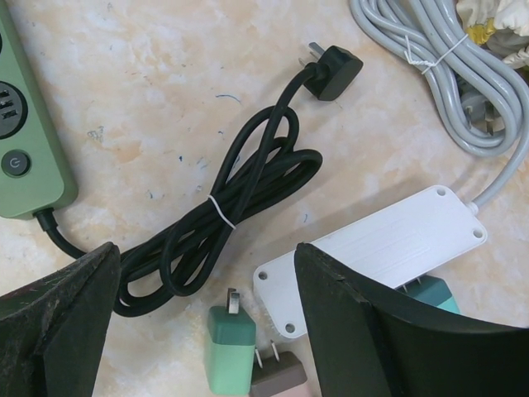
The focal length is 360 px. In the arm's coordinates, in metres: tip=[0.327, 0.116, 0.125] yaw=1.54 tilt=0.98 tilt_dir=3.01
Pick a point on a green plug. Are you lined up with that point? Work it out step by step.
Green plug: pixel (230, 347)
Spot straight below the gripper: (192, 245)
Offset right in the picture ≈ 0.023 m
Offset up in the picture ≈ -0.061 m
Picture right, in the arm's axes = (cos(yaw), sin(yaw)) = (cos(1.54), sin(1.54)) = (0.031, 1.000)
Picture up, in the arm's axes = (-sin(yaw), cos(yaw)) = (-1.000, 0.031)
Move = offset right × picture right + offset up × picture up = 0.023 × (0.031, 1.000) + (-0.061) × (-1.000, 0.031) = (0.062, 0.021) m
Goal = tip + move = (0.327, 0.116) + (0.062, 0.021) = (0.389, 0.137) m
Length of the move = √(0.062² + 0.021²) = 0.065 m
Lined up (within 0.02 m)? 0.065 ≥ 0.02, so no
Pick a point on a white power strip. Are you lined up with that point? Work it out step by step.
White power strip: pixel (424, 231)
Spot straight below the gripper: (192, 245)
Offset right in the picture ≈ 0.156 m
Offset up in the picture ≈ 0.011 m
Picture right, in the arm's axes = (cos(yaw), sin(yaw)) = (cos(1.54), sin(1.54)) = (0.031, 1.000)
Picture up, in the arm's axes = (-sin(yaw), cos(yaw)) = (-1.000, 0.031)
Move = offset right × picture right + offset up × picture up = 0.156 × (0.031, 1.000) + 0.011 × (-1.000, 0.031) = (-0.006, 0.156) m
Goal = tip + move = (0.327, 0.116) + (-0.006, 0.156) = (0.321, 0.272) m
Length of the move = √((-0.006)² + 0.156²) = 0.156 m
Lined up (within 0.02 m)? 0.156 ≥ 0.02, so no
